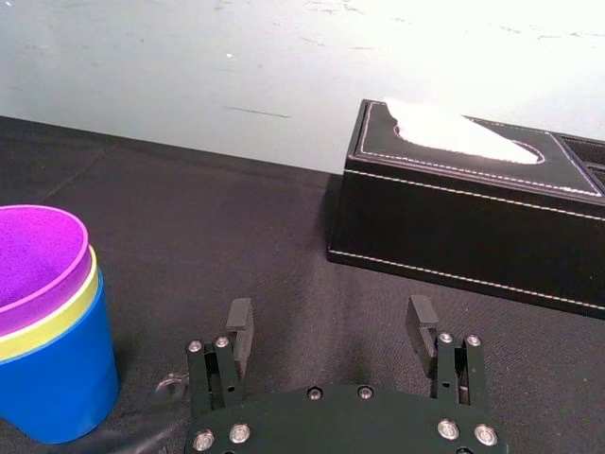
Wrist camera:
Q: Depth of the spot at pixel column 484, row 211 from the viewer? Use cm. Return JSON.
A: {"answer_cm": 25.0}
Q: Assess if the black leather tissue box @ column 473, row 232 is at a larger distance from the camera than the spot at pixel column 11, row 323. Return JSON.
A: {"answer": true}
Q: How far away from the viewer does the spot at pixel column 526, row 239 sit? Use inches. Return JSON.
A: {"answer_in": 10.1}
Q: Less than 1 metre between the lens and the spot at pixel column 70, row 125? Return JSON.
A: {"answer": true}
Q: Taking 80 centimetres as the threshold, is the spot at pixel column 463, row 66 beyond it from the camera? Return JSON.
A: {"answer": false}
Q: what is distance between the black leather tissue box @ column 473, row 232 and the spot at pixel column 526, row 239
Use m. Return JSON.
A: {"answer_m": 0.036}
